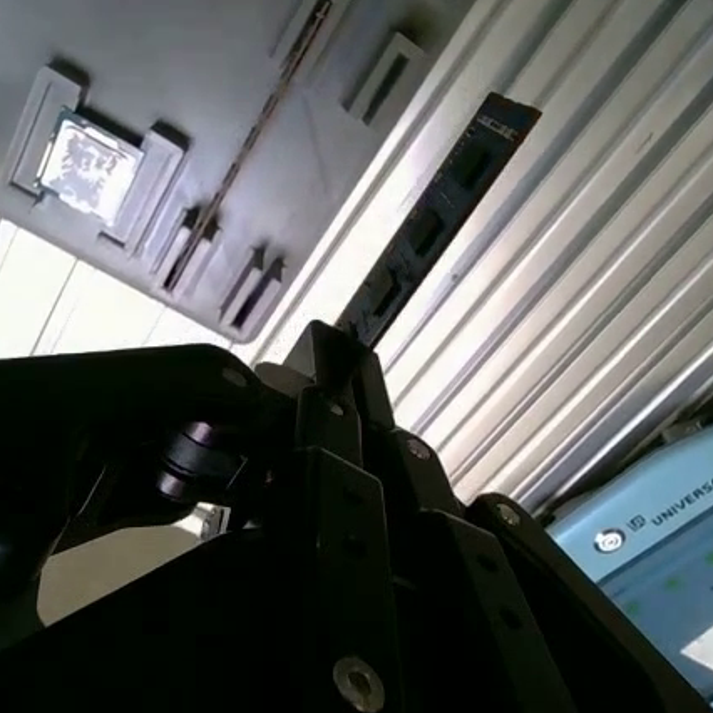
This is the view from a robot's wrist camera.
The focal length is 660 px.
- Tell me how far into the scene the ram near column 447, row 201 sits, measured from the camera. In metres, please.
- About 0.142 m.
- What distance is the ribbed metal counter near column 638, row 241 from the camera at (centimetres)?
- About 31.9 cm.
